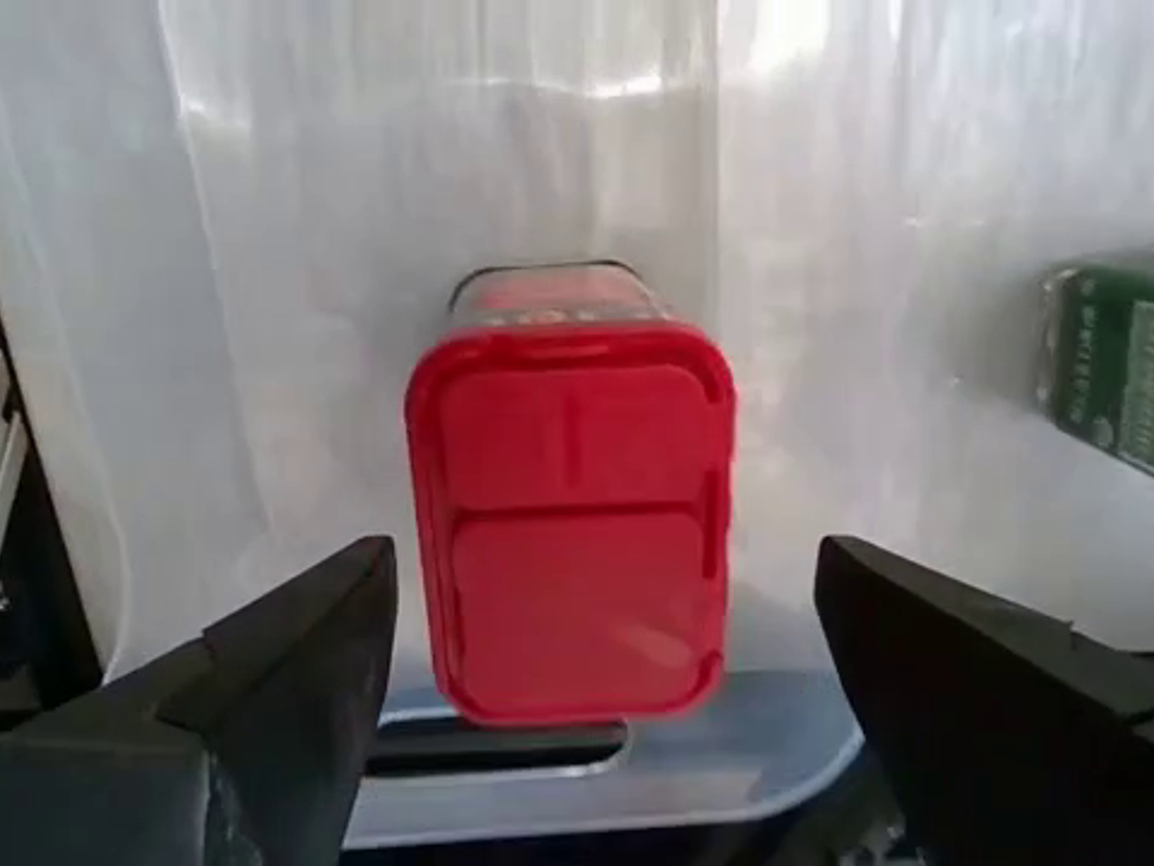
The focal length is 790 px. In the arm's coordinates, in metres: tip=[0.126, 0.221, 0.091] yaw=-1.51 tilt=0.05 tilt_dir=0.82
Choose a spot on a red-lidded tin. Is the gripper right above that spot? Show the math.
Red-lidded tin: pixel (570, 388)
Going straight down, the gripper lands at: (605, 549)
Error right in the picture ~ -0.006 m
Error up in the picture ~ 0.024 m
Picture right, in the arm's axes = (cos(yaw), sin(yaw)) = (cos(-1.51), sin(-1.51)) = (0.061, -0.998)
Picture up, in the arm's axes = (-sin(yaw), cos(yaw)) = (0.998, 0.061)
Move = error right * picture right + error up * picture up = -0.006 * (0.061, -0.998) + 0.024 * (0.998, 0.061) = (0.024, 0.007) m
Target = tip + move = (0.126, 0.221) + (0.024, 0.007) = (0.150, 0.228) m
Distance to move = sqrt(0.024**2 + 0.007**2) = 0.025 m
Lined up (within 0.02 m)? 0.025 >= 0.02, so no
